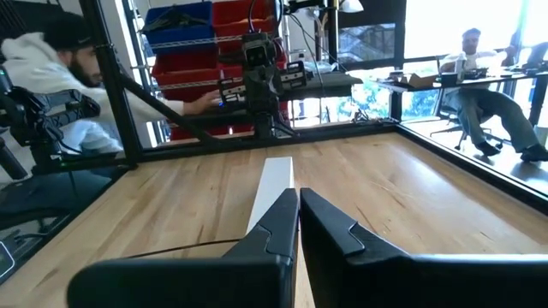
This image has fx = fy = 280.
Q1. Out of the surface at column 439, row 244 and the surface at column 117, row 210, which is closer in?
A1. The nearer one is the surface at column 439, row 244.

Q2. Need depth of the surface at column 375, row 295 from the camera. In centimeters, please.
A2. Somewhere near 4.6 cm.

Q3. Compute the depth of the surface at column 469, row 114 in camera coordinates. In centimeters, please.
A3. Roughly 204.5 cm.

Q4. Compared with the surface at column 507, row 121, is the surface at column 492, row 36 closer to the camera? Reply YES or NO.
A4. NO

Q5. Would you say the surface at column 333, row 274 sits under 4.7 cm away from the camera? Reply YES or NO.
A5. NO

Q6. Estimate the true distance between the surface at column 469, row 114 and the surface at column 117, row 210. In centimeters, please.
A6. Estimated: 236.6 cm.

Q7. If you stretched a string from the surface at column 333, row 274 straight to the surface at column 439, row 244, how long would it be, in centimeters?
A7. It comes to 33.5 cm.

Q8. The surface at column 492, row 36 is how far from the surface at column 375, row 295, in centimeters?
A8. Somewhere around 301.7 cm.

